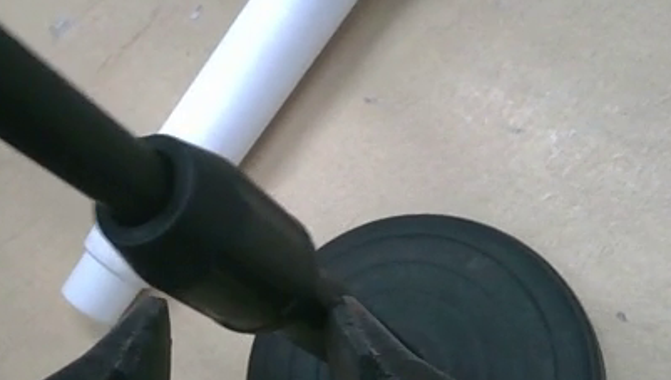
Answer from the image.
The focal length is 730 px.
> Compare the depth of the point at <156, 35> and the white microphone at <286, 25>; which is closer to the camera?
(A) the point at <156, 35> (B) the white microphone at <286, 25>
(B) the white microphone at <286, 25>
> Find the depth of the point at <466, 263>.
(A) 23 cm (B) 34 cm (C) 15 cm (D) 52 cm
(A) 23 cm
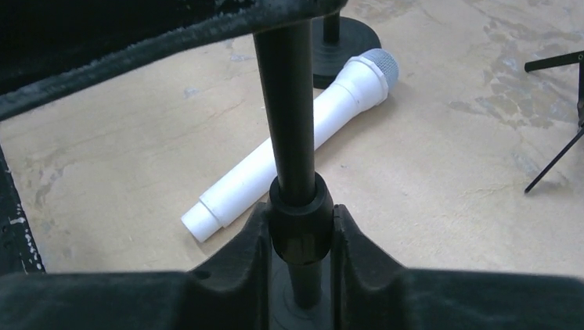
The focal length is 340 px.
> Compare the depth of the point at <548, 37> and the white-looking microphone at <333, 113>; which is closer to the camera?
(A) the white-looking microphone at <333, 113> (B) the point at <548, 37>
(A) the white-looking microphone at <333, 113>
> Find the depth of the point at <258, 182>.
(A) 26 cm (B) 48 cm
(A) 26 cm
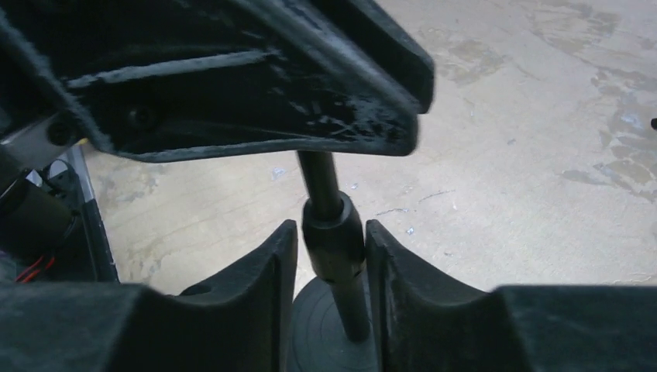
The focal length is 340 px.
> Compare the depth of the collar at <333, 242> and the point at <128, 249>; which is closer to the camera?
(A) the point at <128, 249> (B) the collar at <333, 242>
(B) the collar at <333, 242>
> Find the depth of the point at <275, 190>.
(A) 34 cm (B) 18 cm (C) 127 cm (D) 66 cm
(A) 34 cm
